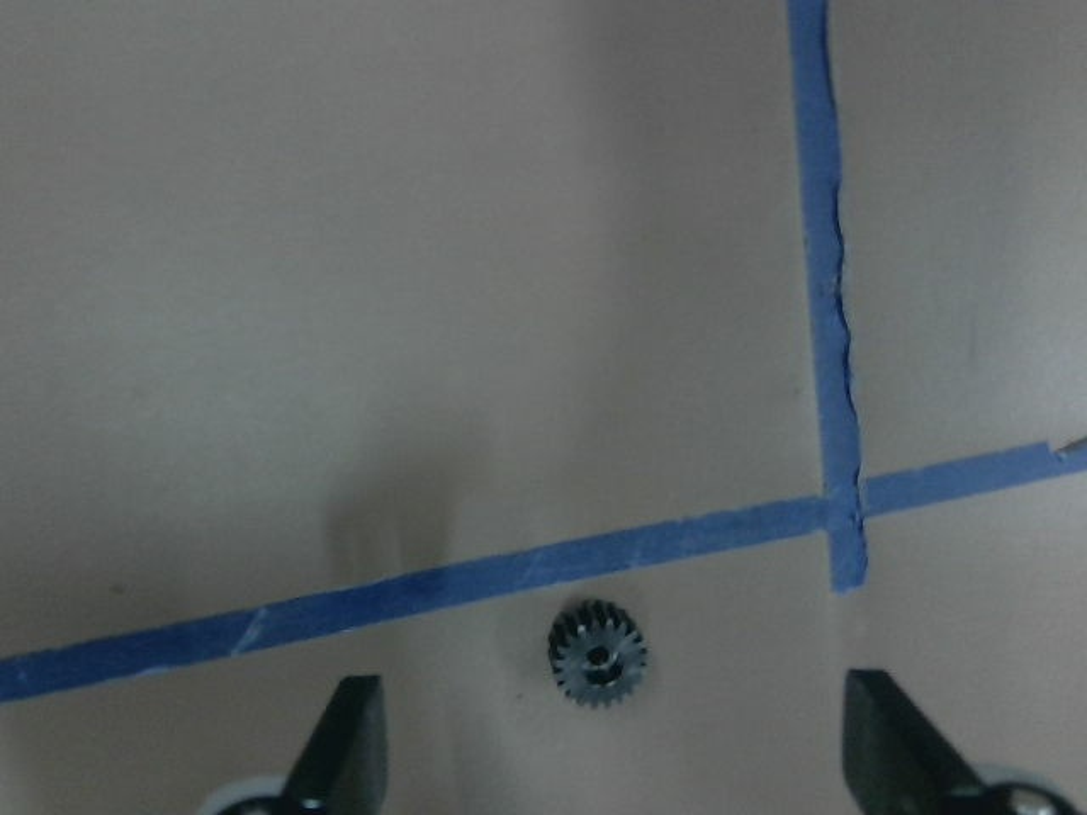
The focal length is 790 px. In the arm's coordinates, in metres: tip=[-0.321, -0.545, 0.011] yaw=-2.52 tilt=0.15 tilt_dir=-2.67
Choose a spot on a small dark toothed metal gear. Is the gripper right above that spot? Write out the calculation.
Small dark toothed metal gear: pixel (598, 649)
Going straight down, the gripper lands at: (589, 649)
Offset right in the image ~ 0.002 m
Offset up in the image ~ -0.002 m
Image right, in the arm's axes = (cos(yaw), sin(yaw)) = (cos(-2.52), sin(-2.52)) = (-0.813, -0.582)
Image up, in the arm's axes = (-sin(yaw), cos(yaw)) = (0.582, -0.813)
Move = offset right * image right + offset up * image up = 0.002 * (-0.813, -0.582) + (-0.002) * (0.582, -0.813) = (-0.003, 0.000) m
New position = tip + move = (-0.321, -0.545) + (-0.003, 0.000) = (-0.324, -0.545) m
Distance to move = sqrt((-0.003)**2 + 0.000**2) = 0.003 m
Lined up (within 0.02 m)? 0.003 < 0.02, so yes
